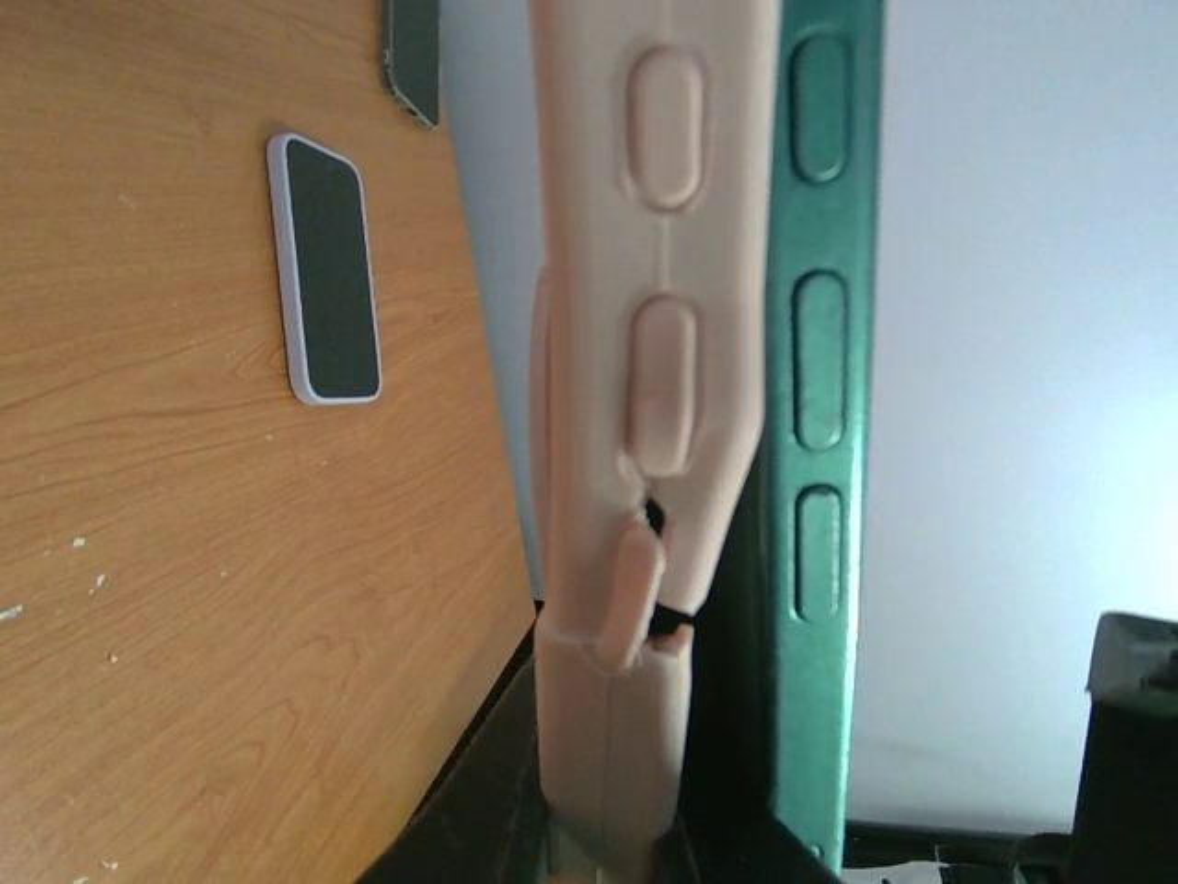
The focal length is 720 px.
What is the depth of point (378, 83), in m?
0.51
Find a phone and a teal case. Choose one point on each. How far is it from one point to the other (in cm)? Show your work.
Phone: pixel (317, 194), depth ≈ 41.4 cm
Teal case: pixel (779, 617), depth ≈ 5.7 cm
Gap across the image ≈ 23.2 cm
Depth gap = 41.4 − 5.7 = 35.7 cm
Distance = √(gap across the image² + depth gap²) = √(23.2² + 35.7²) = 42.6 cm
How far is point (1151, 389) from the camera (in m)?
0.59
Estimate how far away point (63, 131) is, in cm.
28.0
